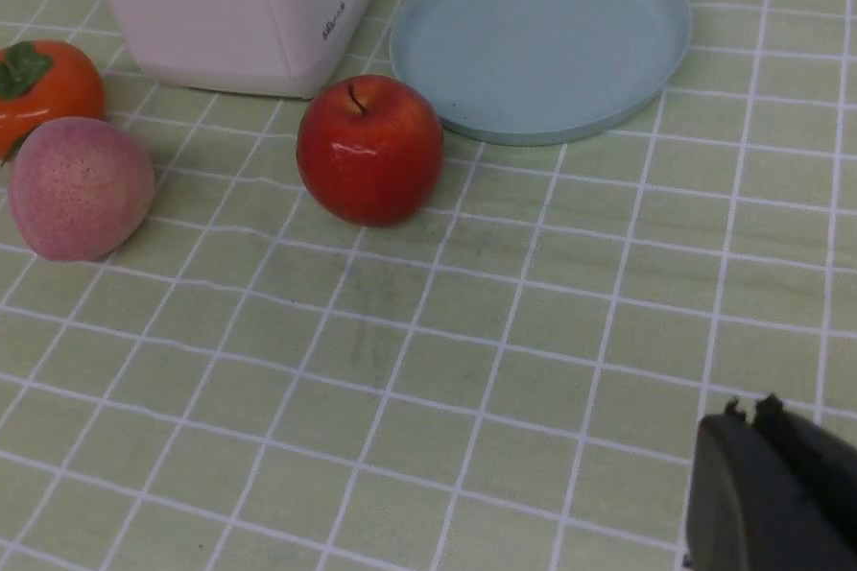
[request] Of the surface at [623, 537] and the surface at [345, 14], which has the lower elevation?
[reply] surface at [623, 537]
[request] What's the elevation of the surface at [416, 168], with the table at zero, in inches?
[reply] 2
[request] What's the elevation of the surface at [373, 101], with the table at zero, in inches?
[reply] 3
